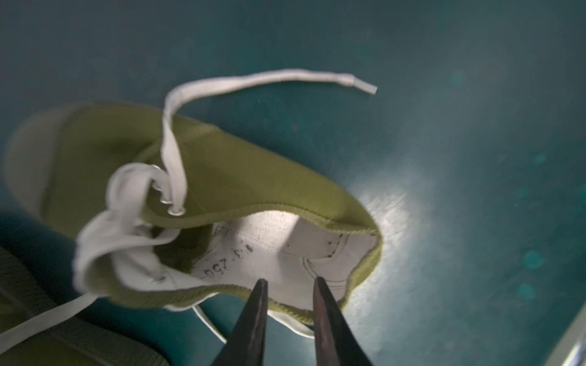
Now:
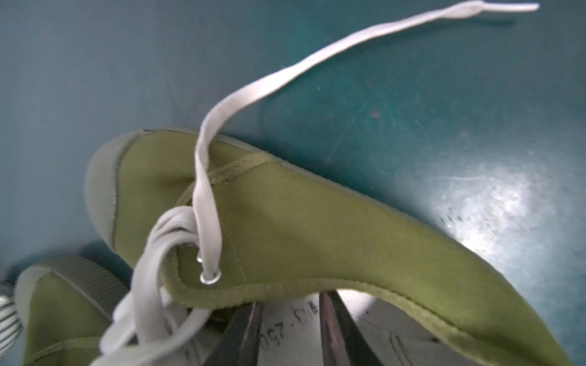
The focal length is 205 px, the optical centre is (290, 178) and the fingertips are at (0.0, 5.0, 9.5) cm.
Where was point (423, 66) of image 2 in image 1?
[324, 106]
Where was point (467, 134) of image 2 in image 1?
[343, 149]
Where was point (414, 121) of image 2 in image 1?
[316, 137]
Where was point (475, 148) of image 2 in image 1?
[346, 159]
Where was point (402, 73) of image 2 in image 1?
[312, 106]
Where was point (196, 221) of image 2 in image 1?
[166, 168]
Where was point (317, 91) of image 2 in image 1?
[257, 103]
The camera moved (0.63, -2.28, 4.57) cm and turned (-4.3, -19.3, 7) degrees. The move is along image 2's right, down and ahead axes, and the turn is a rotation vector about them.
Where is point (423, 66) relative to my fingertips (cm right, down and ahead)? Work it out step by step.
Match in image 1: (324, 106)
Lens distortion: small
Without the rotation = (324, 106) rotated by (4.3, 19.3, -7) degrees = (393, 69)
Disparity in x = 393 - 423 = -30 px
Pixels from centre = 393 - 290 = 103 px
Depth = (focal length × move right - pixels from centre × move ahead) / disparity = (205 × 0.63 - 103 × 4.57) / (-30) = (129.15 - 470.71) / (-30) = -341.56 / (-30) = 11.4 cm
Right of the camera ≈ 7.4 cm
Down from the camera ≈ -5.8 cm
From the fingertips = (right, down, depth) - fingertips = (7.4, -5.8, 11.4) - (0.0, 5.0, 9.5) = (7.4, -10.8, 1.9) cm
Between the fingers? no
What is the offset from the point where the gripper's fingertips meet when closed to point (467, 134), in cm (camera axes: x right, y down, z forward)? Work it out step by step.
Match in image 1: (343, 149)
Lens distortion: small
Without the rotation = (343, 149) rotated by (4.3, 19.3, -7) degrees = (423, 115)
Disparity in x = 423 - 467 = -44 px
Pixels from centre = 423 - 290 = 133 px
Depth = (focal length × move right - pixels from centre × move ahead) / disparity = (205 × 0.63 - 133 × 4.57) / (-44) = (129.15 - 607.81) / (-44) = -478.66 / (-44) = 10.9 cm
Right of the camera = (x - centre x) × depth / focal length = (467 - 290) × 10.9 / 205 = 9.4 cm
Down from the camera = (y - centre y) × depth / focal length = (134 - 178) × 10.9 / 205 = -2.3 cm
From the fingertips = (right, down, depth) - fingertips = (9.4, -2.3, 10.9) - (0.0, 5.0, 9.5) = (9.4, -7.3, 1.4) cm
Between the fingers? no
